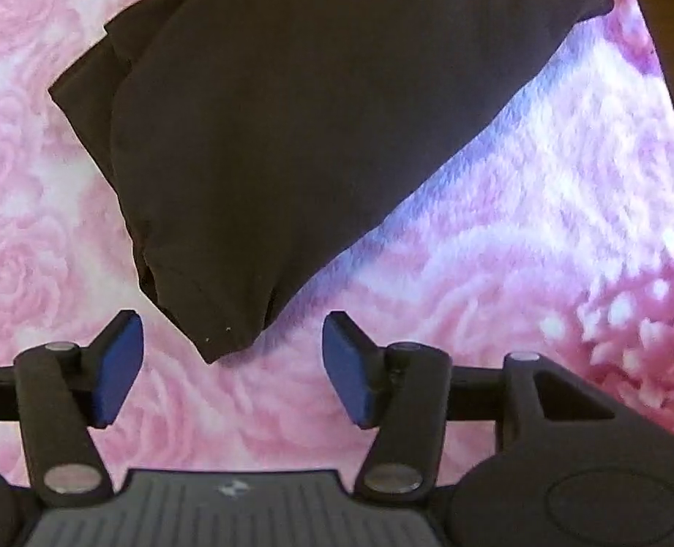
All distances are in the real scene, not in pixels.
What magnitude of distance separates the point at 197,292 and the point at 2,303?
170 millimetres

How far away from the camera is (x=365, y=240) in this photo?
0.321 meters

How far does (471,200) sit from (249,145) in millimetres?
137

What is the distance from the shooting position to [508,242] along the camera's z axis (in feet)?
1.025

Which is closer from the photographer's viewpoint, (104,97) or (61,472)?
(61,472)

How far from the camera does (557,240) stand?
0.309 meters

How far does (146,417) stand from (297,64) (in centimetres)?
23.6

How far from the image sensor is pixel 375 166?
306 millimetres

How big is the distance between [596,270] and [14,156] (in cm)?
42.3

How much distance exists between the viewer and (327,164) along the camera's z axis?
30.5 cm

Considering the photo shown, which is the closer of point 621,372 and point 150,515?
point 150,515

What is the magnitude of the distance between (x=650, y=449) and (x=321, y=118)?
0.890ft

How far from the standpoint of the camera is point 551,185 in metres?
0.315

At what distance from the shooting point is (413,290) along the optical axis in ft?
1.029

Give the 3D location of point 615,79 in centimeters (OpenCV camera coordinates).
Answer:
(19.5, -12.2, 32.1)

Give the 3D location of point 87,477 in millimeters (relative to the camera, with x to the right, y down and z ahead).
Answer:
(-31, 28, 64)

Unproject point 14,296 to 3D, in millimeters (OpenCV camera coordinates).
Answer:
(-232, 22, 349)

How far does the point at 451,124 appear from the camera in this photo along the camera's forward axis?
1.010 feet

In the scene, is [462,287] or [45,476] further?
[462,287]

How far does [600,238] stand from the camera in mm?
306

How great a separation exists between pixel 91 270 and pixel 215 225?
105 millimetres
